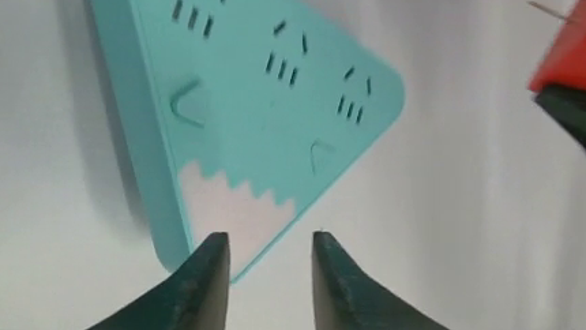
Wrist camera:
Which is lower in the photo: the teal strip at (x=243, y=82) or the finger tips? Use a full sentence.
The finger tips are lower in the photo.
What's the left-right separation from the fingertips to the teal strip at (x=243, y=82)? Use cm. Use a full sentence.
The sideways correction needed to align the end effector with the teal strip at (x=243, y=82) is 0.9 centimeters left.
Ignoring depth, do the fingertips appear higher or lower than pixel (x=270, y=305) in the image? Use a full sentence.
The fingertips are higher in the image.
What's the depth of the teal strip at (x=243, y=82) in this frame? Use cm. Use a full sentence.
From the lens, the teal strip at (x=243, y=82) is about 19.6 centimeters away.
